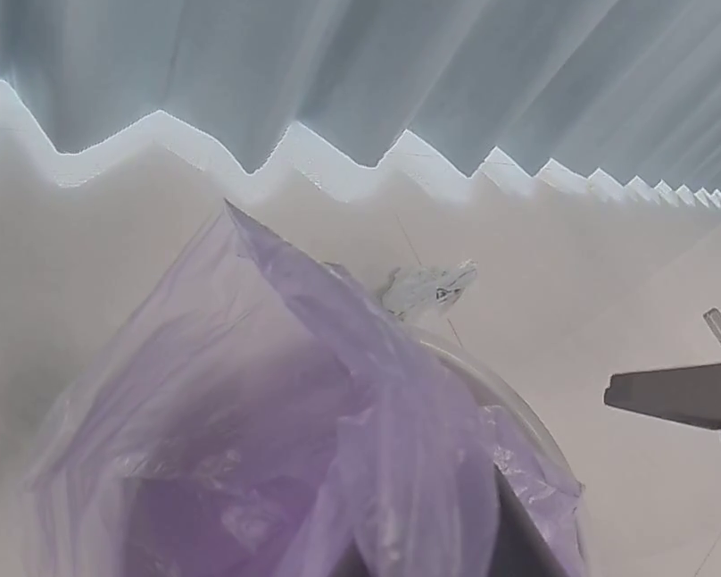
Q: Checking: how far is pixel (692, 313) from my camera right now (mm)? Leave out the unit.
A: 911
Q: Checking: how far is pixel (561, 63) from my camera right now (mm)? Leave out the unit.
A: 573
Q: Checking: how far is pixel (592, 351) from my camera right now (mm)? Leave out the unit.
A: 687
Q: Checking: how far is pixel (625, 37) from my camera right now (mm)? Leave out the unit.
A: 615
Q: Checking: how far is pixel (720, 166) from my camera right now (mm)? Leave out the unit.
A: 1252
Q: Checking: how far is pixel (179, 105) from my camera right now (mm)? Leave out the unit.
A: 537
